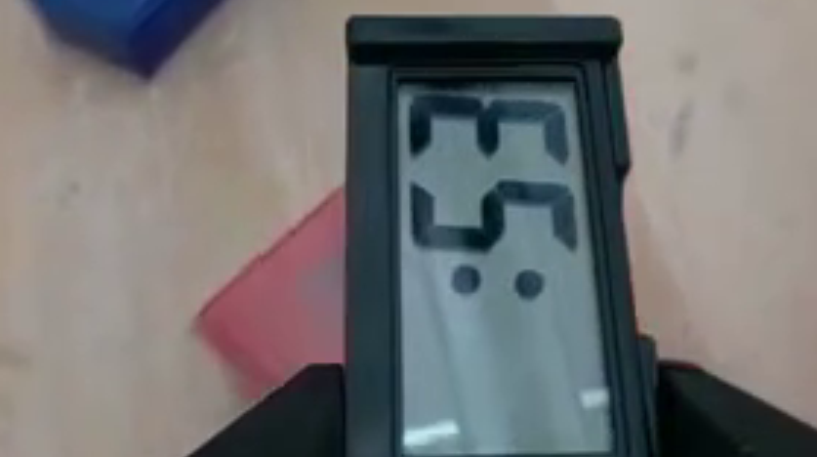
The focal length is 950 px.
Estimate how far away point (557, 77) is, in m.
0.118
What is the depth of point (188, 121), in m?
0.217
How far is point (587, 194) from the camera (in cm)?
11.1
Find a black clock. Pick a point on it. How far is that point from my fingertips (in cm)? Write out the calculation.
Where the fingertips would meet: at (497, 399), depth: about 10.9 cm
Black clock: at (487, 270), depth: about 10.6 cm
Forward = object depth - fingertip depth = 10.6 - 10.9 = -0.3 cm
Right of the fingertips: about -0.1 cm
Down from the fingertips: about -1.5 cm
Straight-line distance = sqrt(forward^2 + right^2 + down^2) = sqrt((-0.3)^2 + (-0.1)^2 + (-1.5)^2) = 1.5 cm
